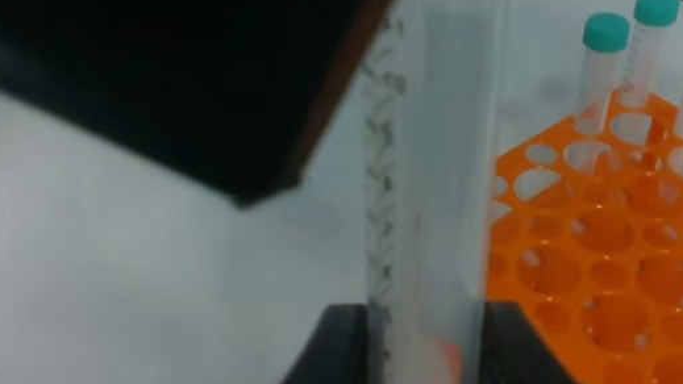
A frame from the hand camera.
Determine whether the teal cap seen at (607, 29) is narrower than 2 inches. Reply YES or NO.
YES.

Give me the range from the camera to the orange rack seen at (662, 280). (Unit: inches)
14.4 inches.

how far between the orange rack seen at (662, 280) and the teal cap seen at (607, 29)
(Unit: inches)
4.8 inches.

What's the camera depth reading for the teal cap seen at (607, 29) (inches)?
15.2 inches.

